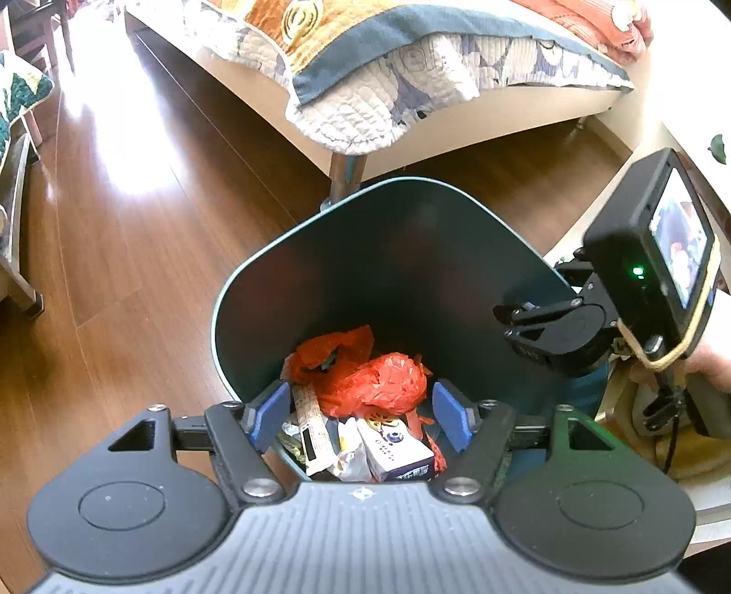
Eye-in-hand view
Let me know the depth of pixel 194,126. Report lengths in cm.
69.1
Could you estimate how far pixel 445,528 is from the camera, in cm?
4.7
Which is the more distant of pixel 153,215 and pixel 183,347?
pixel 153,215
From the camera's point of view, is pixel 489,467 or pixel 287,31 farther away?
pixel 287,31
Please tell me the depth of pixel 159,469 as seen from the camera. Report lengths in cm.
5.7
